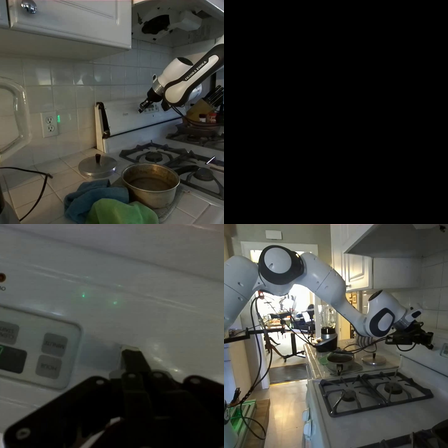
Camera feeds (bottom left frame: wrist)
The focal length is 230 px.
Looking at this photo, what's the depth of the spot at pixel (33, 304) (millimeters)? Around 177 millimeters.
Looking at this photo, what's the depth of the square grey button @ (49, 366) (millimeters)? Around 176 millimeters.
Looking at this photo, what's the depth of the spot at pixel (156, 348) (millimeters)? Around 185 millimeters.
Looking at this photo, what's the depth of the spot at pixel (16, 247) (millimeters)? Around 179 millimeters.
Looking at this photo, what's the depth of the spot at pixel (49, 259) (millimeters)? Around 181 millimeters.
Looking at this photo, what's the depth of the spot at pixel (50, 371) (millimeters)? Around 176 millimeters.
